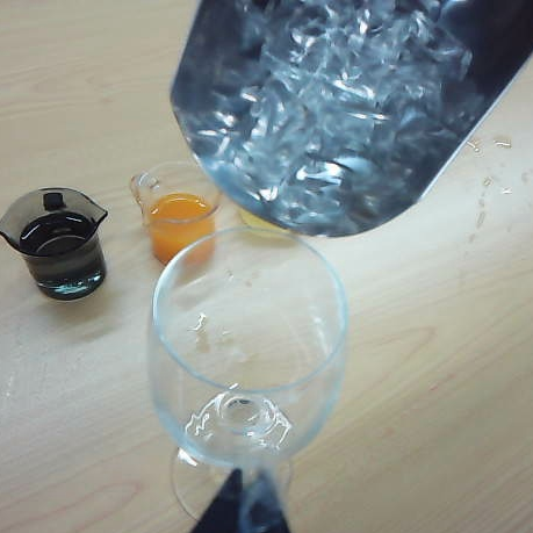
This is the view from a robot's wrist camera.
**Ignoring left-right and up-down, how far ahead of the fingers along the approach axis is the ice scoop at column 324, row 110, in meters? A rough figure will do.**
0.12

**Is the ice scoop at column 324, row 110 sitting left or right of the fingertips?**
right

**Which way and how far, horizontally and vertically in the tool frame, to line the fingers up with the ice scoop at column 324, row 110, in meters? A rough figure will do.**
right 0.02 / up 0.04

